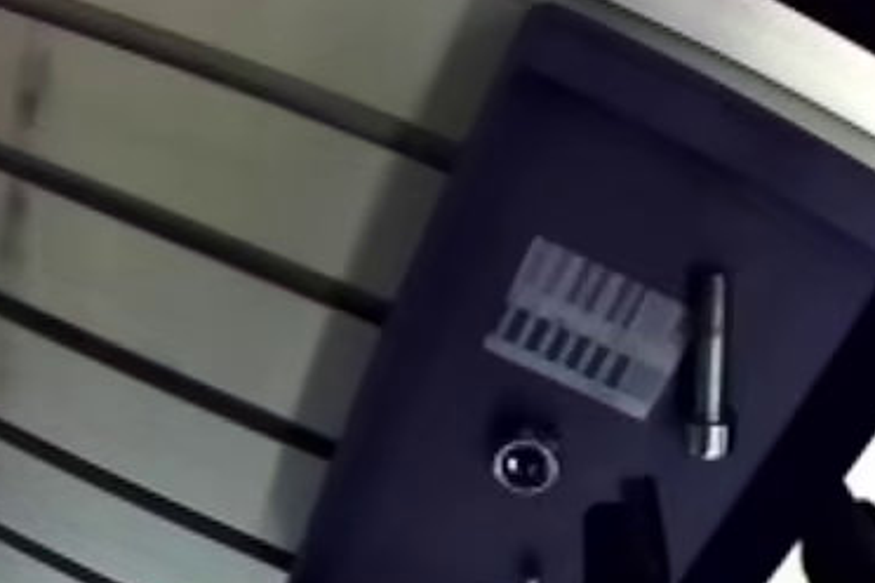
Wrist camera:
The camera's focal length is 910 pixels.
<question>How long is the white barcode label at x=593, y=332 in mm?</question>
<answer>51</answer>
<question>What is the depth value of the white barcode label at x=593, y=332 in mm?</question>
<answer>243</answer>
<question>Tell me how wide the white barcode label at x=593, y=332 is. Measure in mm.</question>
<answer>35</answer>
